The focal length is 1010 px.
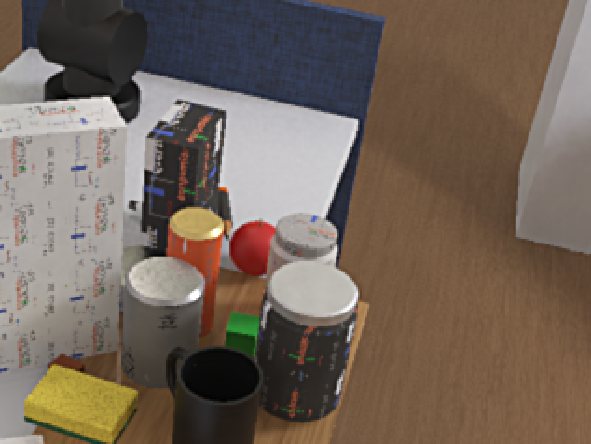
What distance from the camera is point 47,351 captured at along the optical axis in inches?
38.23

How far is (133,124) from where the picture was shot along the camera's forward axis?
1401mm

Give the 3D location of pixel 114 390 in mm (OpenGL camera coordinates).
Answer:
(-166, -155, -926)

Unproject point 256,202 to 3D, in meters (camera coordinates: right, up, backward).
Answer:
(-0.050, 0.025, -1.275)

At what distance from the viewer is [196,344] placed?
0.97 meters

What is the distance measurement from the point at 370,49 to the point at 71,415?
751 millimetres

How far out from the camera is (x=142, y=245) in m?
1.14

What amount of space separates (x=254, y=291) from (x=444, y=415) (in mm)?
899

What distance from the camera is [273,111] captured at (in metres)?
1.49

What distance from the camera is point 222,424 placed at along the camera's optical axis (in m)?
0.85

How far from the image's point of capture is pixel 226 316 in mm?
1077

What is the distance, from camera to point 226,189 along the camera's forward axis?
1262mm

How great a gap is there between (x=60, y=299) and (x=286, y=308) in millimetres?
218

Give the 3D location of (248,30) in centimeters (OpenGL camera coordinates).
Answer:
(-6.8, 27.8, -146.4)

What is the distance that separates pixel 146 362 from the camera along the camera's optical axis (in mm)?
949
